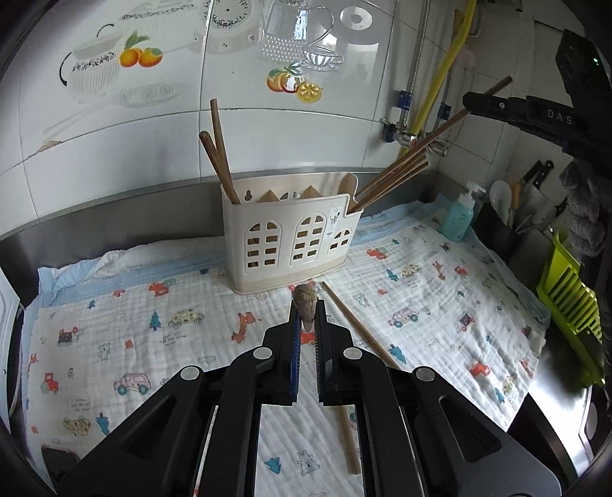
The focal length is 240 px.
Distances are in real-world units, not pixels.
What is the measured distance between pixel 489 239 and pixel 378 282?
39.8 centimetres

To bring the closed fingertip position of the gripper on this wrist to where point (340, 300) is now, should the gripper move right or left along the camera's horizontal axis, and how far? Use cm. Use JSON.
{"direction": "right", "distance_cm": 4.5}

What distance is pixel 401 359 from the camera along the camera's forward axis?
0.865 ft

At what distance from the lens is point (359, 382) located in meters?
0.067

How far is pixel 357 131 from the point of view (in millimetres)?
424

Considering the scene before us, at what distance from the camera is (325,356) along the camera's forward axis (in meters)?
0.079

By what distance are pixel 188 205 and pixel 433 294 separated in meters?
0.433

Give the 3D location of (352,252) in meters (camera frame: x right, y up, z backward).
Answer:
(0.081, -0.009, -0.430)

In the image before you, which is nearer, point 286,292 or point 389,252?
point 286,292

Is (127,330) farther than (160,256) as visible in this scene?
No

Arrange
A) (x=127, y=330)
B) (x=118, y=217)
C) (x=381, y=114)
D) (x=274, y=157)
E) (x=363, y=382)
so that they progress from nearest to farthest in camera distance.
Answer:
(x=363, y=382), (x=127, y=330), (x=118, y=217), (x=274, y=157), (x=381, y=114)

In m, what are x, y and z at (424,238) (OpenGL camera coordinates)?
(0.273, 0.020, -0.509)

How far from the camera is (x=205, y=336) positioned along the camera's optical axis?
25.3 cm

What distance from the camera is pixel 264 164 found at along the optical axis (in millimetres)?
381

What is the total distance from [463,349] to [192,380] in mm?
370

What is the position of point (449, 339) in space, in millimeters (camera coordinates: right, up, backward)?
(217, -141, -295)

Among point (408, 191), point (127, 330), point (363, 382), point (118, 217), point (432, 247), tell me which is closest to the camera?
point (363, 382)

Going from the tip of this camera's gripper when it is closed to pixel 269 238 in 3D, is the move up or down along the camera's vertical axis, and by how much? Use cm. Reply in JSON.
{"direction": "up", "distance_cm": 4.5}

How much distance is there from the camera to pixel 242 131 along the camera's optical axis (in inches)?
12.81

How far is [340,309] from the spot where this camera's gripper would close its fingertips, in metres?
0.200

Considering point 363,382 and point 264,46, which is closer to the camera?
point 363,382

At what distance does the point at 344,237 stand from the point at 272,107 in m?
0.236

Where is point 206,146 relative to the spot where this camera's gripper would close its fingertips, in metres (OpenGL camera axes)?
(-0.079, 0.113, -0.029)

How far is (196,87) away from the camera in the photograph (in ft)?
0.806

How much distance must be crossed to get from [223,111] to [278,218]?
0.640 ft

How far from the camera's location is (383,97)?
394 mm

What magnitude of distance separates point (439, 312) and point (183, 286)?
1.320 ft
